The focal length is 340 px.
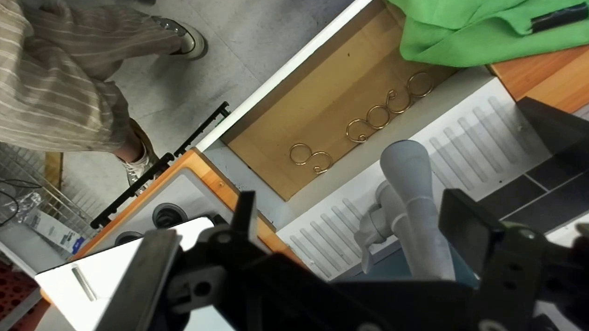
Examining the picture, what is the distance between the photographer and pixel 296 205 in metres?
0.526

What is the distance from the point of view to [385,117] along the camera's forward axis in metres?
0.522

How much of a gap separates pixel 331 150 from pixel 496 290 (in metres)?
0.471

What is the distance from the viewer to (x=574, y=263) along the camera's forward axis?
109mm

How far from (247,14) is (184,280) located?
0.951 m

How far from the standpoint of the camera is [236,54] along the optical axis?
0.976 metres

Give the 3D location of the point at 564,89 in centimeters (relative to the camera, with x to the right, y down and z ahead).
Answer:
(29.6, -8.4, 37.5)

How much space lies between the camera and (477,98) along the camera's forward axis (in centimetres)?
39.3

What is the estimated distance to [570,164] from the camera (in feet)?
1.229

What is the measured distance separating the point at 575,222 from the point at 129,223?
0.527 metres

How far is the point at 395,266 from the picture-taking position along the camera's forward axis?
415 millimetres

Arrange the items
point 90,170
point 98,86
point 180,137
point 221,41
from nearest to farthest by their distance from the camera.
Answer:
point 98,86
point 221,41
point 180,137
point 90,170

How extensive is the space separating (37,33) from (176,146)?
2.023ft

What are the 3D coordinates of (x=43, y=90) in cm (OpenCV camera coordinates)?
(-34.8, -10.4, 47.4)

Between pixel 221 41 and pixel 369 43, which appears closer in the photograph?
pixel 369 43

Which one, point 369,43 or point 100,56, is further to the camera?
point 100,56

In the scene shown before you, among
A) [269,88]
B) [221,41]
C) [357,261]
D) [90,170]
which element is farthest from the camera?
[90,170]

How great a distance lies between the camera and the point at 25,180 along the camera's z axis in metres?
1.225

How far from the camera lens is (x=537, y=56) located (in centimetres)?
36.7

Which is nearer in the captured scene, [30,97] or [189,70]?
[30,97]

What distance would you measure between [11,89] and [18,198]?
95.9 cm

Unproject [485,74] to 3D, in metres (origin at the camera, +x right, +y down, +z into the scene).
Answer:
(0.226, -0.108, 0.404)

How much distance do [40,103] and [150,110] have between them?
62.6 cm
